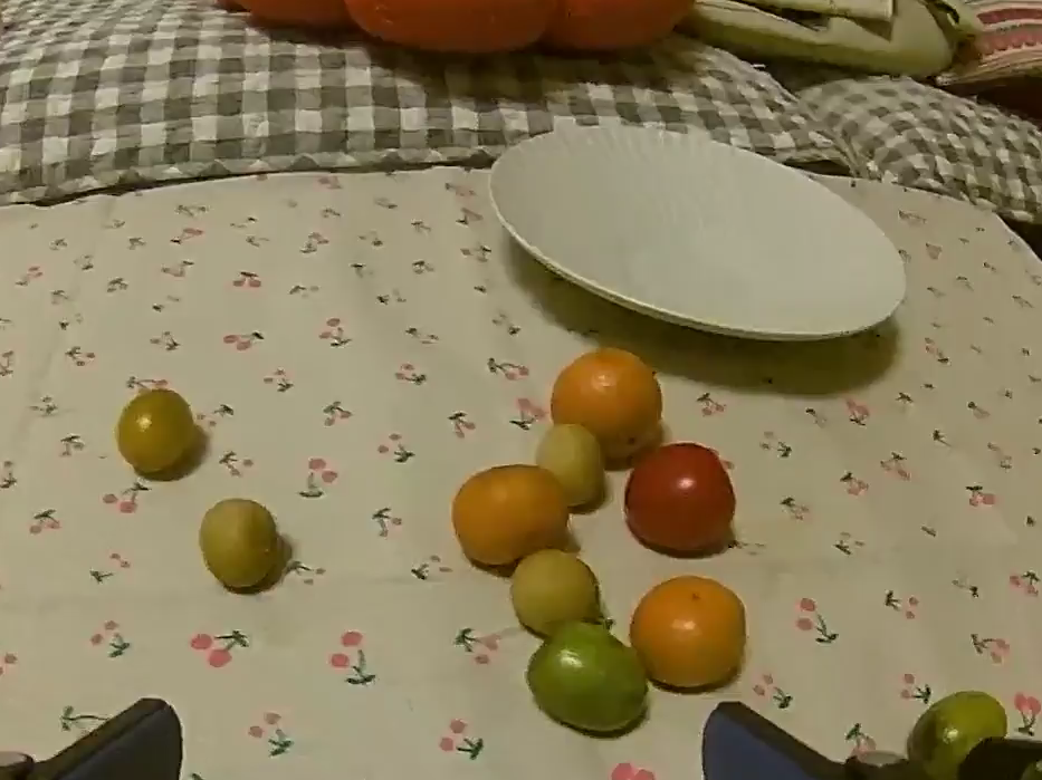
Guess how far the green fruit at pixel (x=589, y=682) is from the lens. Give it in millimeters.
Approximately 217 millimeters
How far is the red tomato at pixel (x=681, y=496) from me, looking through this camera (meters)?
Approximately 0.261 meters
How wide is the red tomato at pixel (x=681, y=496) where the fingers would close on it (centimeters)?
Approximately 3.7 centimeters
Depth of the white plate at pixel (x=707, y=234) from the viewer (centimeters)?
Approximately 42.0 centimeters
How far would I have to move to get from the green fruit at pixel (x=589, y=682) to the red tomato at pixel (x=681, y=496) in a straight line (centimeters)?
Approximately 7.7 centimeters
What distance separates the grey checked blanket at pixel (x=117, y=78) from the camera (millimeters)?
Approximately 424 millimeters
